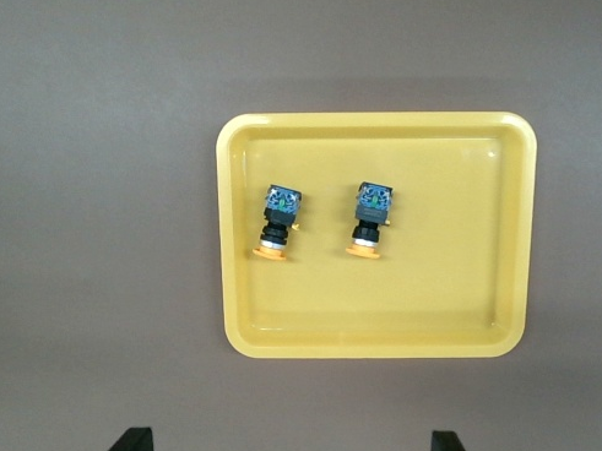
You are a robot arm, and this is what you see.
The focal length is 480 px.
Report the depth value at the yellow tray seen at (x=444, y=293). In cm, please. 54.7 centimeters
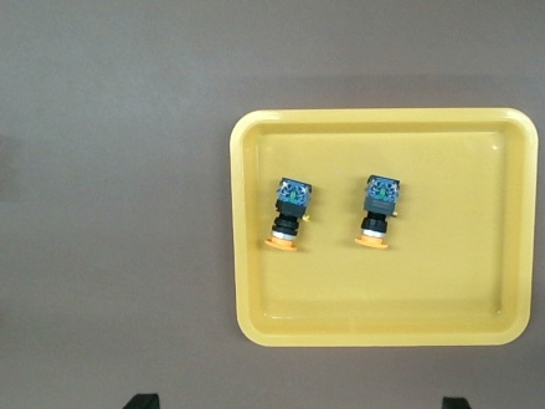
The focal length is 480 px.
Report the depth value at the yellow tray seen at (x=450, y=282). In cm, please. 56.7 centimeters
